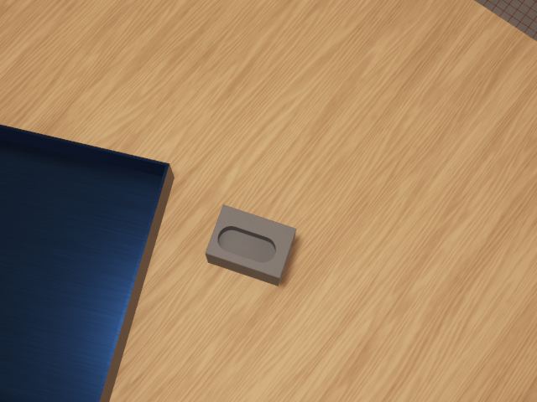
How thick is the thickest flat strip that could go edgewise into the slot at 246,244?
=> 2.4cm
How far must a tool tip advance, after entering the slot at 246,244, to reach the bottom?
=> 1.5cm
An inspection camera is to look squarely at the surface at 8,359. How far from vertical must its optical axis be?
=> 0 degrees
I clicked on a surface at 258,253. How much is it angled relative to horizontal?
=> 0 degrees
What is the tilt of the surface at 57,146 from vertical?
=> 0 degrees
